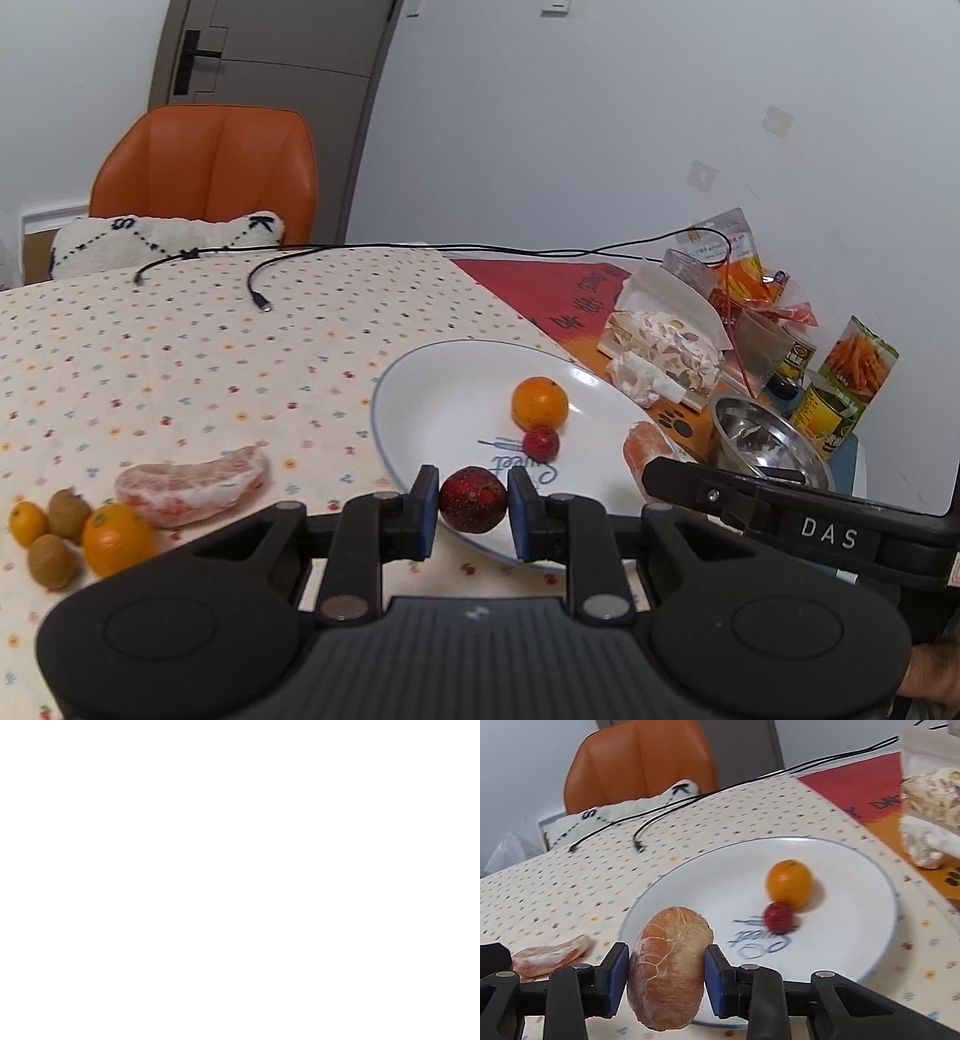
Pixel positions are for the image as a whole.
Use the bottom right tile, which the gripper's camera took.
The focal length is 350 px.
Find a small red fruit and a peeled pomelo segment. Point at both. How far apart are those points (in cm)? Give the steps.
Small red fruit: pixel (780, 916), depth ≈ 25.0 cm
Peeled pomelo segment: pixel (669, 975), depth ≈ 11.6 cm
Difference across the image ≈ 8.3 cm
Depth difference = 25.0 - 11.6 = 13.4 cm
Distance = √(difference across the image² + depth difference²) = √(8.3² + 13.4²) = 15.8 cm
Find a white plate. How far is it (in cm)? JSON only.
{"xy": [859, 947], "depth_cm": 19.7}
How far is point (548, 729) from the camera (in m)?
1.599
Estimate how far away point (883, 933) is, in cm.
18.0
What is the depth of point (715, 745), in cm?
172.4
